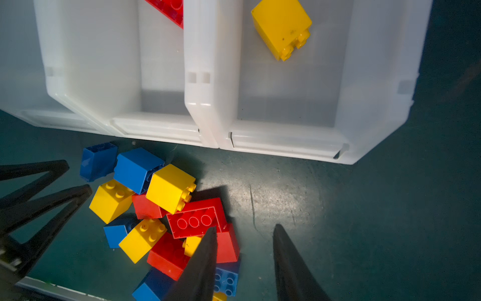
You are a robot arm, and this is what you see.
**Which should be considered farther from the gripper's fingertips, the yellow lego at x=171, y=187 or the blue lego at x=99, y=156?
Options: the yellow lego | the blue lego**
the blue lego

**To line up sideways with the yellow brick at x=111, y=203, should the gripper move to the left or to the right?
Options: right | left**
left

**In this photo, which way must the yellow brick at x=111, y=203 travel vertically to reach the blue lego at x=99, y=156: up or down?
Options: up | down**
up

